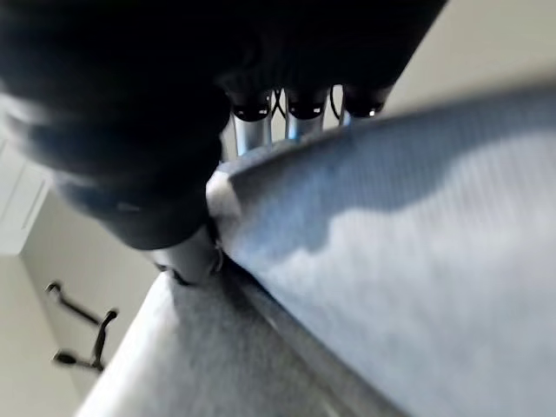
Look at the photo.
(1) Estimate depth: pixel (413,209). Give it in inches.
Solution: Looks like 2.5 inches.
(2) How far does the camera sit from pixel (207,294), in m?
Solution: Close to 0.089 meters.
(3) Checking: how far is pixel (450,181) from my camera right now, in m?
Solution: About 0.060 meters.
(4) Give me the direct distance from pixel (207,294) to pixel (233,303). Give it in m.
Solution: Around 0.009 meters, point to point.
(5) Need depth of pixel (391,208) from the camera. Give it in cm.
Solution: The depth is 6.6 centimeters.
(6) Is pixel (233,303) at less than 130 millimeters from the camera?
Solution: yes
